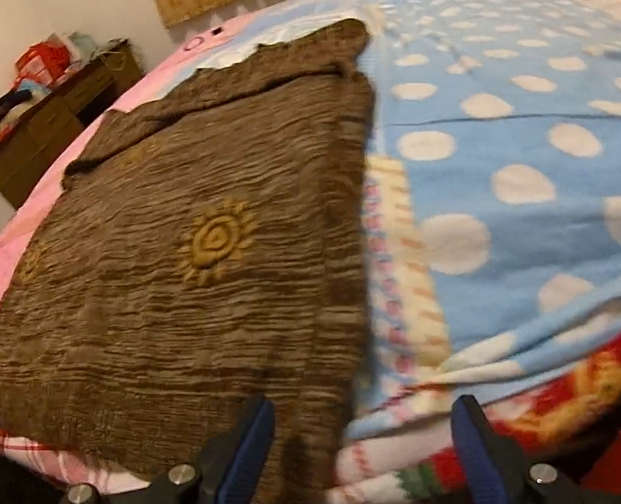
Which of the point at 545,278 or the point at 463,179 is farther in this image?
the point at 463,179

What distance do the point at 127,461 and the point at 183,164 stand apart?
0.196 metres

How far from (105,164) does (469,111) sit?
0.347 metres

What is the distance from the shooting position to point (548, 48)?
0.203 m

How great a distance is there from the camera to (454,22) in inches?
11.67

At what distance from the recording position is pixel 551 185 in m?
0.141

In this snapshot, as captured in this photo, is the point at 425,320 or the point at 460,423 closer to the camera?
the point at 460,423

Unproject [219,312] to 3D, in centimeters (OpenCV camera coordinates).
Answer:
(-3.9, 2.4, 15.1)

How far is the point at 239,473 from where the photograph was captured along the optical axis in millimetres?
74

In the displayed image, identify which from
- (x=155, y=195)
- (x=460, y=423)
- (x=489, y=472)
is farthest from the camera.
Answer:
(x=155, y=195)

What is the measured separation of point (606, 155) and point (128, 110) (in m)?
0.614

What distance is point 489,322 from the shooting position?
4.67 inches

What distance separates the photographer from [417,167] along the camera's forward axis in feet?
0.586

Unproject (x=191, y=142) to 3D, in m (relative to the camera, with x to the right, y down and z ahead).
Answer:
(-0.095, -0.088, 0.274)

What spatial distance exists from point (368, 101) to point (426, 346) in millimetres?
166

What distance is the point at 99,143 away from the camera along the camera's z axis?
0.395 m

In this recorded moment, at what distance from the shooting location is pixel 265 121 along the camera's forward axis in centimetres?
24.5

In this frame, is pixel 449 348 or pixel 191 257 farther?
pixel 191 257

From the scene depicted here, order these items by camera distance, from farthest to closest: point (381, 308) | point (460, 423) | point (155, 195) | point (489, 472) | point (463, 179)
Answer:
point (155, 195), point (463, 179), point (381, 308), point (460, 423), point (489, 472)

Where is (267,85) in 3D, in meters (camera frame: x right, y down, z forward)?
(-0.040, -0.146, 0.296)

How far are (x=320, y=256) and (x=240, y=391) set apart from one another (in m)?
0.062

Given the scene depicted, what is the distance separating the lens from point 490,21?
0.277 metres

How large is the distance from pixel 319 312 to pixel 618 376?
4.26 inches
